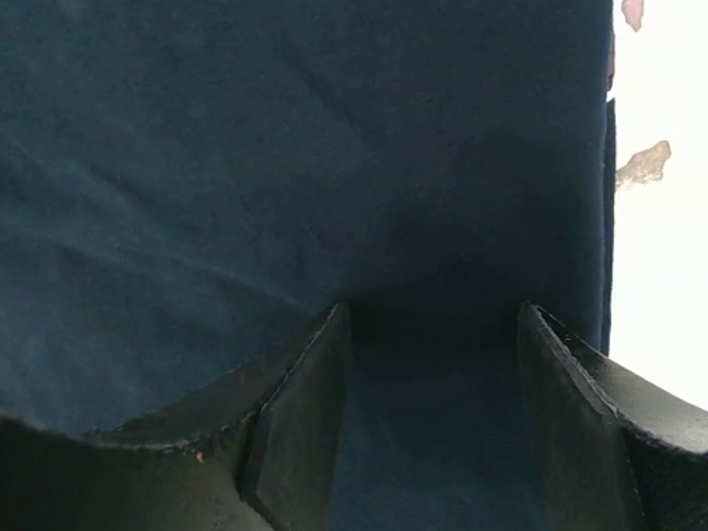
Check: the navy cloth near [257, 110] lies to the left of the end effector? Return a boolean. true
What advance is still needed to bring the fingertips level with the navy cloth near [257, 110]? Roughly 0.026 metres ahead of the tips.
